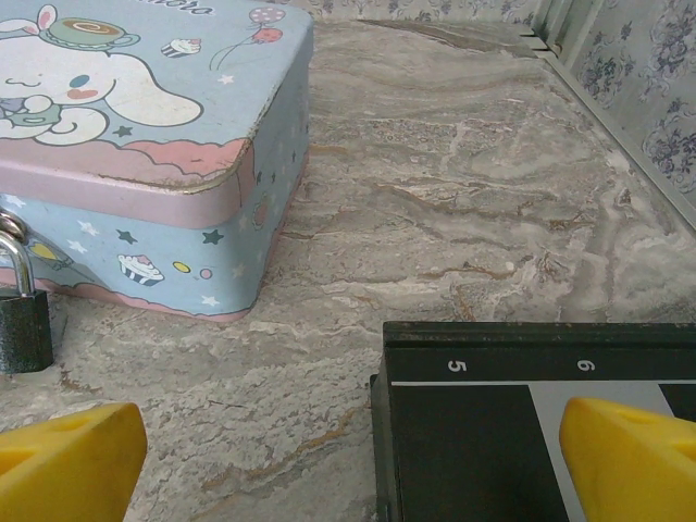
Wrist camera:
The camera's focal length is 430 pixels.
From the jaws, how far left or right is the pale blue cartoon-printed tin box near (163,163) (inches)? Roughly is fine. Just about 2 in to the left.
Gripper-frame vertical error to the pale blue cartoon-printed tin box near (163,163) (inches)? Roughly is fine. Shift 2 in up.
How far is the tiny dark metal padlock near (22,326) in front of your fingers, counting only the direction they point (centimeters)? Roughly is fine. 5 cm from the fingertips.
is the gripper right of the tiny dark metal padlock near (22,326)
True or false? true
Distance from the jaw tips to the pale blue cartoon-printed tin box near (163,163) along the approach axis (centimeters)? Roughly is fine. Close to 5 cm.
